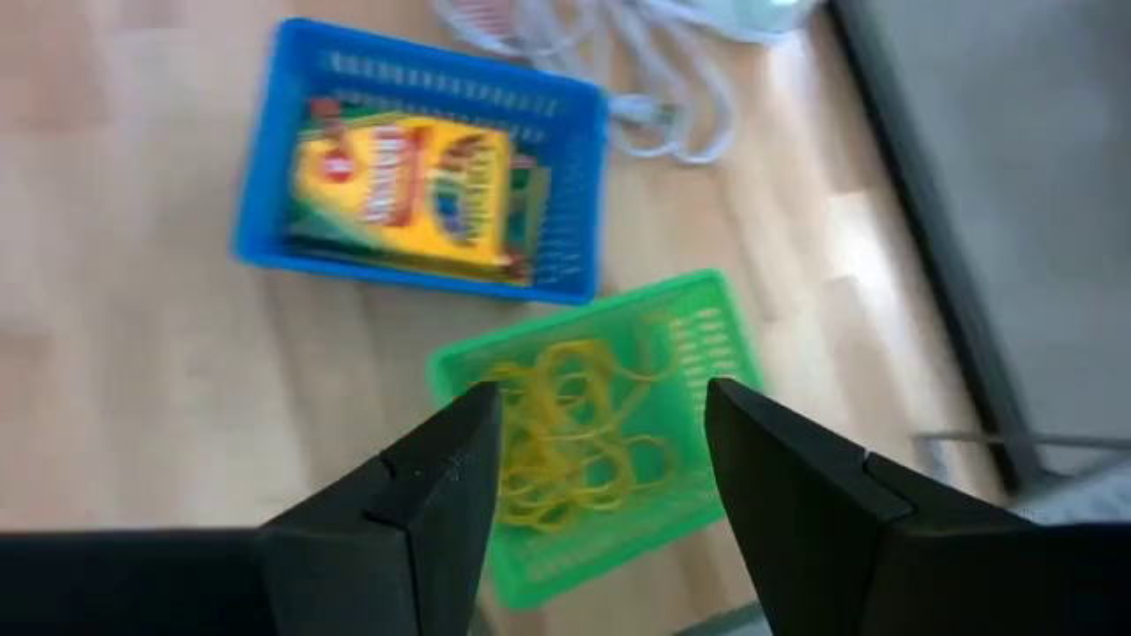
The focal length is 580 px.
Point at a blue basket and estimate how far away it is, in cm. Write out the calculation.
Position in the image: (386, 73)
Edges: (254, 137), (600, 199)
Size in the image = sqrt((600 - 254)^2 + (199 - 137)^2) = 352 px
True size: about 15.1 cm
Depth = focal length * true size / size in the image = 580 * 15.1 / 352 = 24.9 cm
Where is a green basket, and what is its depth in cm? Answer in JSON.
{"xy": [543, 564], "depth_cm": 26.2}
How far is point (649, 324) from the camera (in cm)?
32.9
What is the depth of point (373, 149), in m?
0.27
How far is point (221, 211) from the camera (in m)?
0.28
